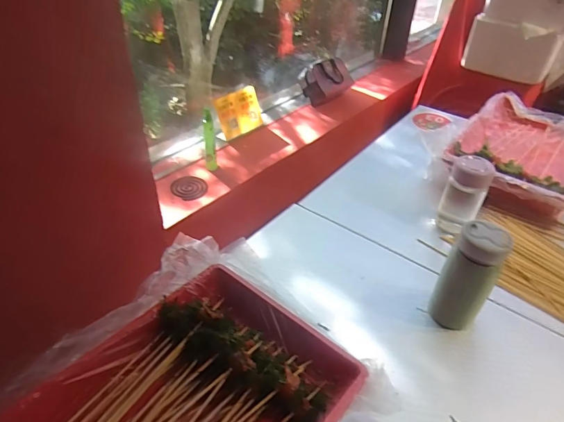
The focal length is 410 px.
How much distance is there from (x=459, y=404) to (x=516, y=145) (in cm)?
65.8

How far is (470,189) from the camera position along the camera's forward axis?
66.3cm

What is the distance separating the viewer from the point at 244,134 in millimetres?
1480

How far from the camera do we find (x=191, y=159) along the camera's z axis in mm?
1326

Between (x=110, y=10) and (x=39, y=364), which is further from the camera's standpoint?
(x=110, y=10)

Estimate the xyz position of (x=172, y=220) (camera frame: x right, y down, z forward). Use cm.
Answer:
(-29.8, 2.6, 110.8)

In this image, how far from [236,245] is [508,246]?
1.247ft

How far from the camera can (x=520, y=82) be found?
59.18 inches

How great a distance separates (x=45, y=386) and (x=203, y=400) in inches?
6.51

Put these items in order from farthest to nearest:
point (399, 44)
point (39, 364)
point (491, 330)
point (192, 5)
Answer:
point (192, 5), point (399, 44), point (491, 330), point (39, 364)

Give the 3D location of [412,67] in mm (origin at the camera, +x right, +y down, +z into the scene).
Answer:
(679, -748, 2121)

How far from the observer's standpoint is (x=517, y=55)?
4.782 feet

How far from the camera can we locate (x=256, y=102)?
4.847 ft

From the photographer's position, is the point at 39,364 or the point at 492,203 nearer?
the point at 39,364

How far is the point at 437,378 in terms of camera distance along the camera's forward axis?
541 mm

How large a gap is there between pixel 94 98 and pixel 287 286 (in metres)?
0.443

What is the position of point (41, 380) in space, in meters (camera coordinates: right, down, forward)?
(-0.253, 0.178, 0.428)

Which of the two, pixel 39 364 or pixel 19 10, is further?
pixel 19 10

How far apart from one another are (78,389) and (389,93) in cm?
169.7

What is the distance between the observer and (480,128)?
3.098 ft

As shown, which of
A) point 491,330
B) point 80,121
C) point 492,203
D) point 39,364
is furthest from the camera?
point 492,203

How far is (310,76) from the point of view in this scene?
1.612 metres

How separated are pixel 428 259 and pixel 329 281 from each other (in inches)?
7.00
